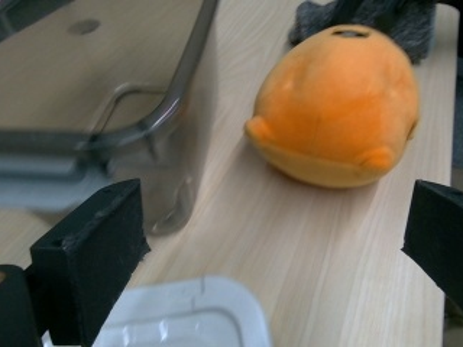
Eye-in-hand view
To push the round orange plush toward the white lid, which side of the round orange plush does my hand go on, right or left, from the camera's view? right
In standard image pixel coordinates, would the check x(the white lid) > x(the round orange plush) pass? no
With y measured upward from the image's bottom edge, is the y of the white lid less than the y of the round orange plush? yes
